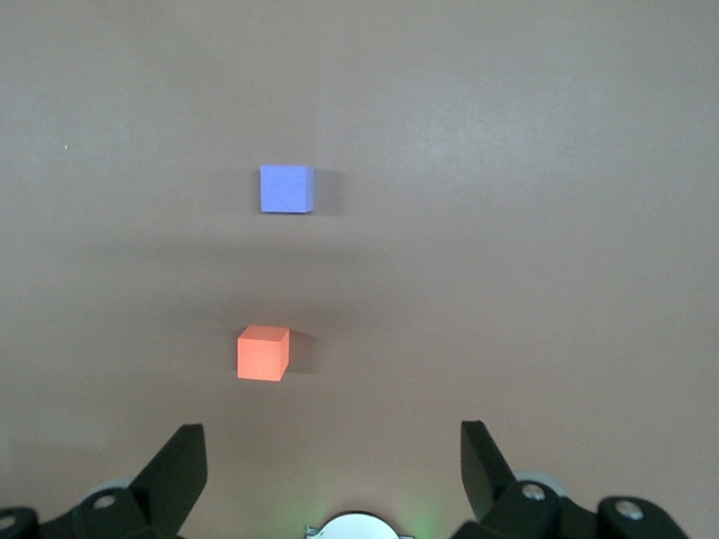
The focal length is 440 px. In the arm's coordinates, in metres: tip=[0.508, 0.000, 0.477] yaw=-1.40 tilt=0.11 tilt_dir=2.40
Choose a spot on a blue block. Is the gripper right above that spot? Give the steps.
Blue block: at (285, 184)
Where the gripper would land: (380, 252)
Offset right in the picture ≈ -0.118 m
Offset up in the picture ≈ 0.097 m
Picture right, in the arm's axes = (cos(yaw), sin(yaw)) = (cos(-1.40), sin(-1.40)) = (0.170, -0.985)
Picture up, in the arm's axes = (-sin(yaw), cos(yaw)) = (0.985, 0.170)
Move = offset right × picture right + offset up × picture up = -0.118 × (0.170, -0.985) + 0.097 × (0.985, 0.170) = (0.075, 0.133) m
Target = tip + move = (0.508, 0.000) + (0.075, 0.133) = (0.583, 0.133) m
Length of the move = √(0.075² + 0.133²) = 0.153 m
Lined up (within 0.02 m)? 0.153 ≥ 0.02, so no
